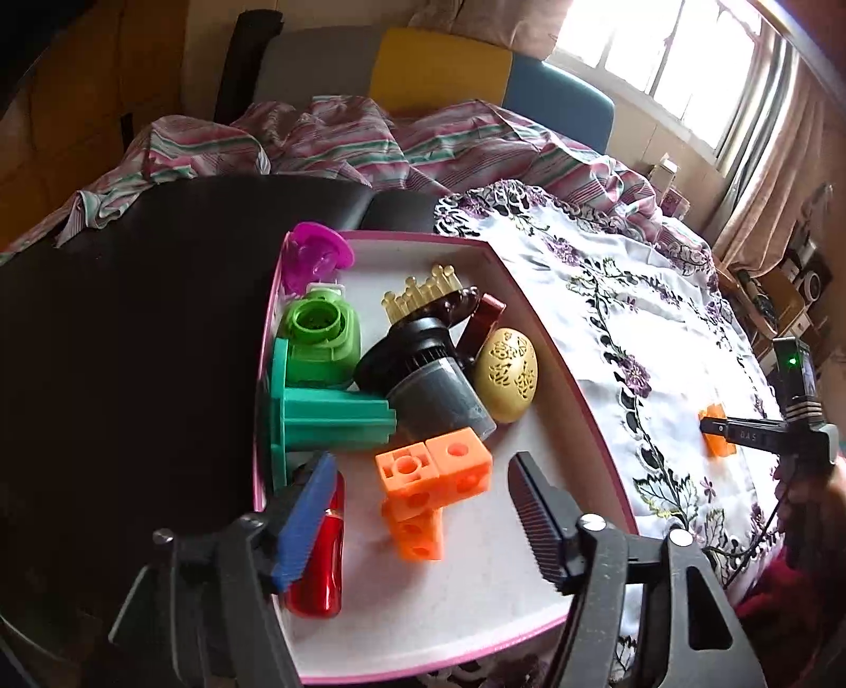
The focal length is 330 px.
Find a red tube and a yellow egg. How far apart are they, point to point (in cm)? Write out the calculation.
Red tube: at (315, 596), depth: about 10.3 cm
Yellow egg: at (506, 364), depth: about 19.3 cm
Offset across the image: about 13.4 cm
Depth offset = 19.3 - 10.3 = 9.0 cm
Total distance = sqrt(offset across the image^2 + depth offset^2) = sqrt(13.4^2 + 9.0^2) = 16.1 cm
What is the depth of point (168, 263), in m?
0.24
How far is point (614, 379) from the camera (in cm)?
26.0
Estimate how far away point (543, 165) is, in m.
0.52
